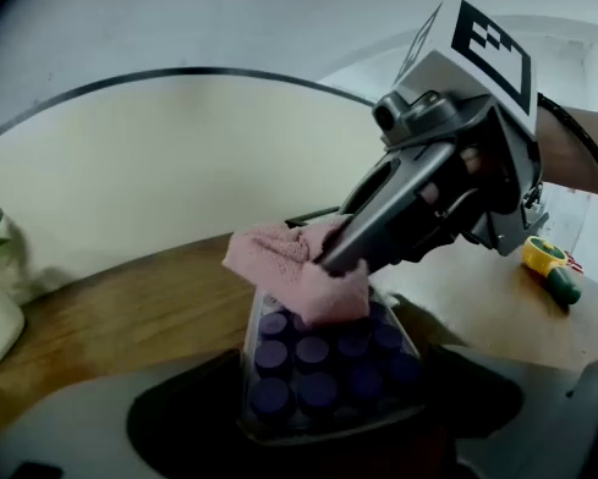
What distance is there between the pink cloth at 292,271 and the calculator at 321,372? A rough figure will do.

Roughly 5 cm in a straight line.

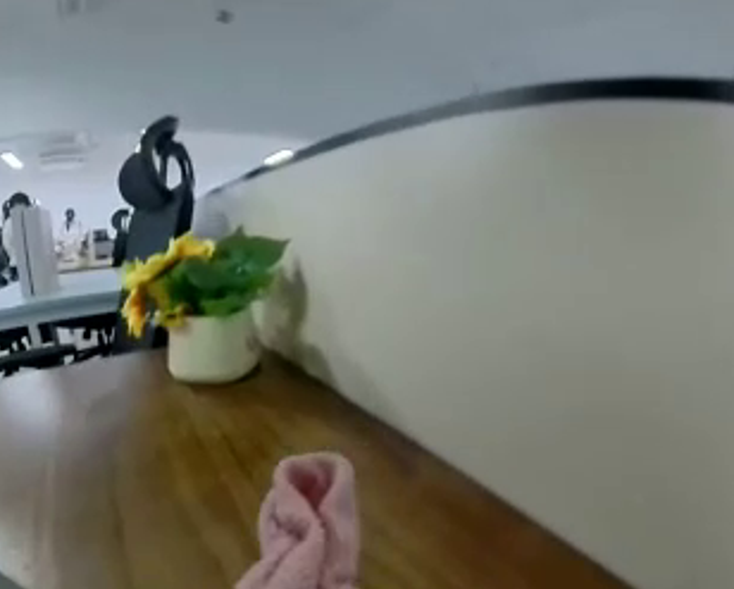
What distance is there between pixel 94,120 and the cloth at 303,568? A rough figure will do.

Roughly 478 cm in a straight line.

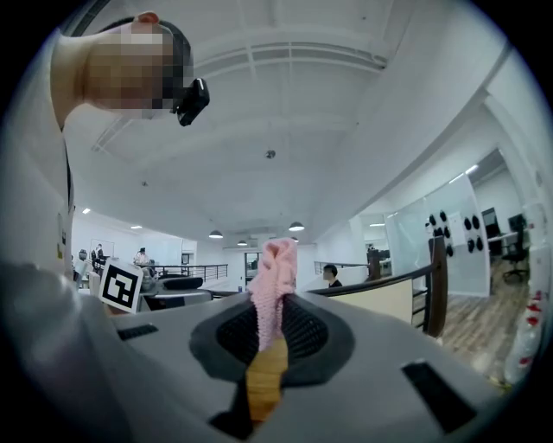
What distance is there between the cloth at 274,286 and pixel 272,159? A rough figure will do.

Roughly 327 cm in a straight line.

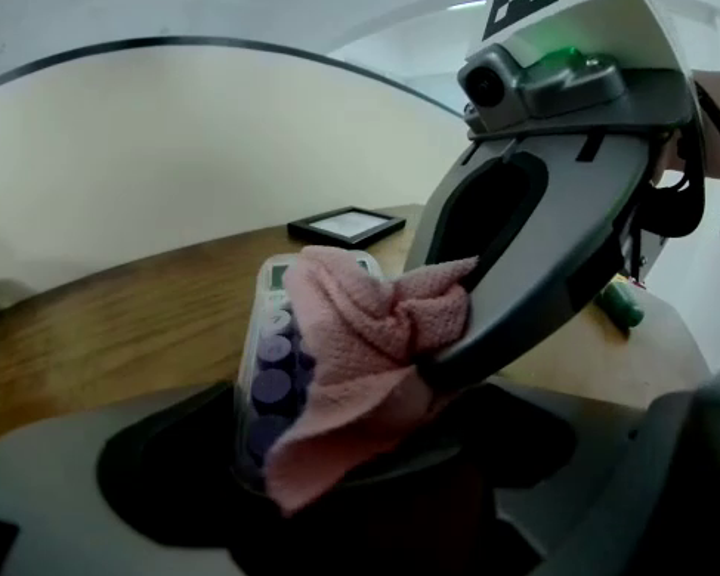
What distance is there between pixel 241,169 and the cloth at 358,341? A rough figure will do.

Roughly 29 cm in a straight line.

